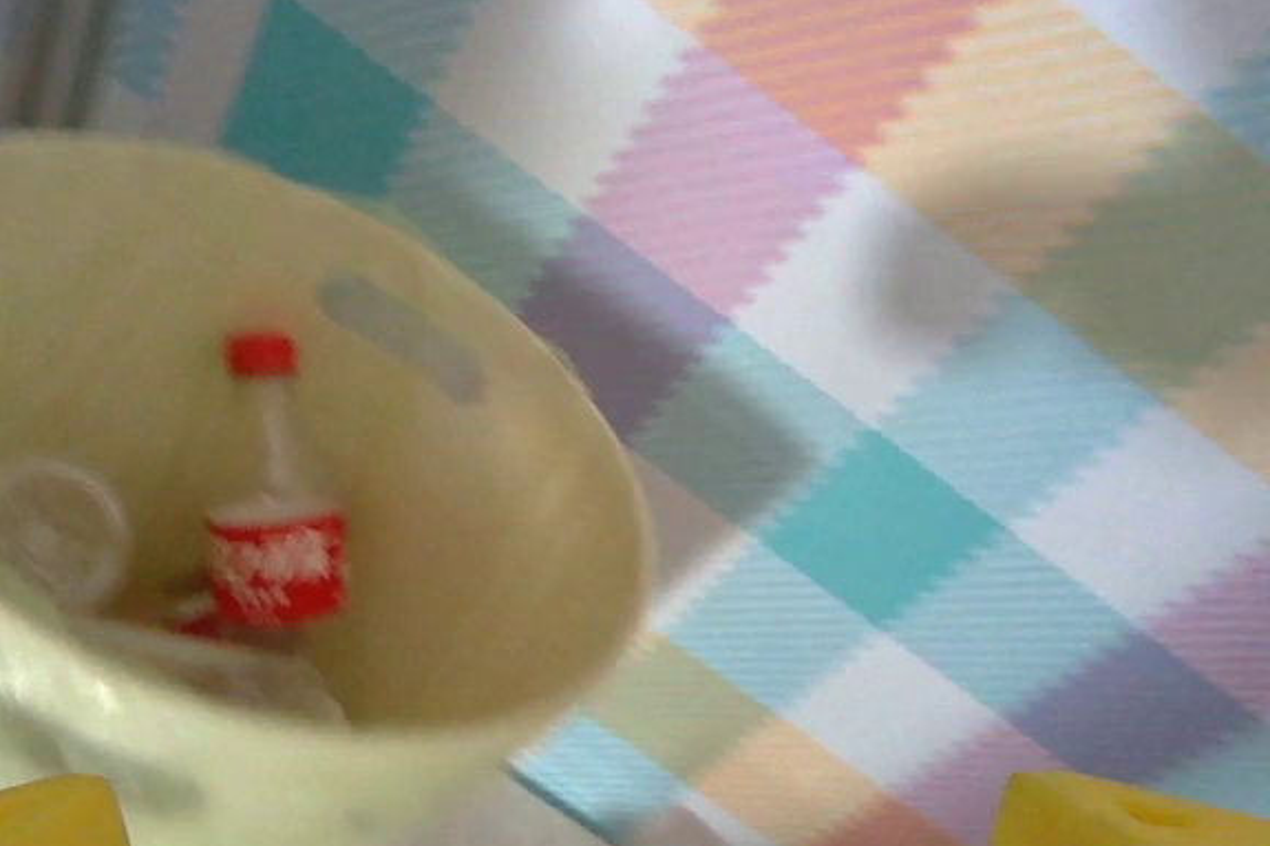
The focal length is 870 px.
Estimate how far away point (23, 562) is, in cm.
31.7
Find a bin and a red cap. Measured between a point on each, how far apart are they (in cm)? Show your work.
Bin: at (56, 286), depth ≈ 32.4 cm
Red cap: at (266, 352), depth ≈ 38.3 cm
Difference across the image ≈ 6.2 cm
Depth difference = 38.3 - 32.4 = 5.9 cm
Total distance = √(difference across the image² + depth difference²) = √(6.2² + 5.9²) = 8.6 cm
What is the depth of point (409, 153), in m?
0.418
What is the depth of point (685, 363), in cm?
43.4
